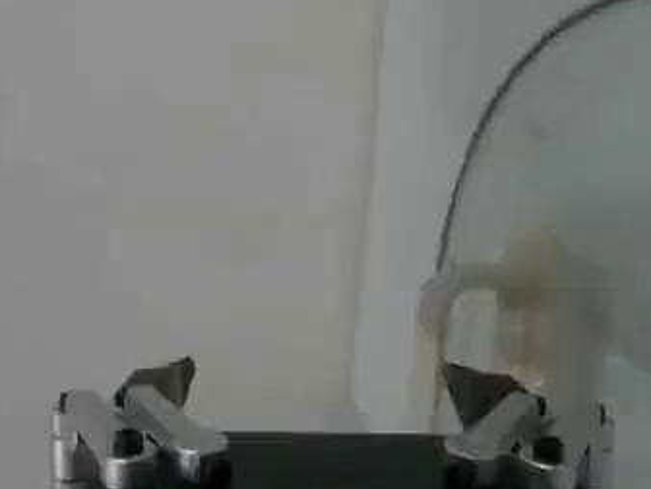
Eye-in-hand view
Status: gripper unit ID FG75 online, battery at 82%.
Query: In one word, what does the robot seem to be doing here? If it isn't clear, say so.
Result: Unclear
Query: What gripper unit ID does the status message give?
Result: The gripper unit ID is FG75.
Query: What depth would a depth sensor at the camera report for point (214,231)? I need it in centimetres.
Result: Estimated at 54.2 cm.
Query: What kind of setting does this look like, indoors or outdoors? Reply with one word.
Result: Indoors
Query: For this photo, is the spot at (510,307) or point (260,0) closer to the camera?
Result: The nearer one is the spot at (510,307).
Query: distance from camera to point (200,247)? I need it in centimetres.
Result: Point (200,247) sits about 54.2 cm away.
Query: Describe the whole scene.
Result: An open gripper with two silver and dark grey fingers is at the bottom of the view, facing a plain pale surface. On the right is a clear, glass-like panel with a dark curved edge, and a blurry beige shape can be seen at or behind it. The picture is dim and soft, so fine details are hard to make out.
